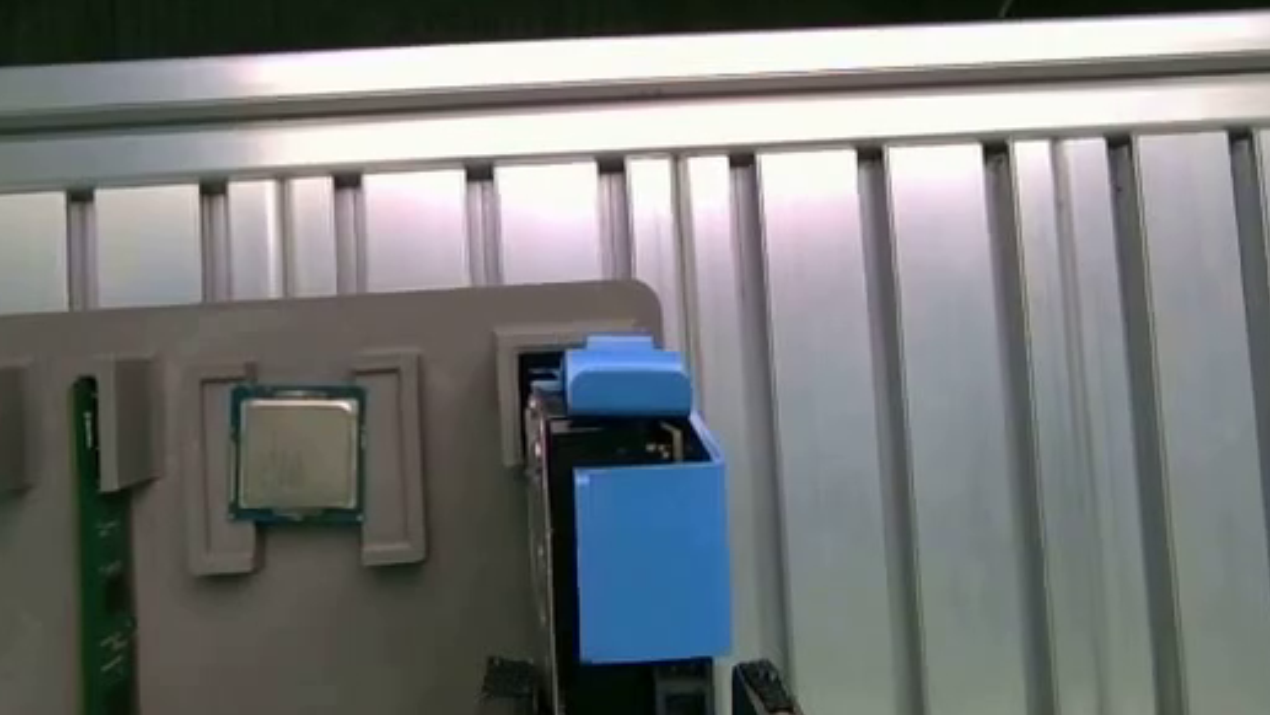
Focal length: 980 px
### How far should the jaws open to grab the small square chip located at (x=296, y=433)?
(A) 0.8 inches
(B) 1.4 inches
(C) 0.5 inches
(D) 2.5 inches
B

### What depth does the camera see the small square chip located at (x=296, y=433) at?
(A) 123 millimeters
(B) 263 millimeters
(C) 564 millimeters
B

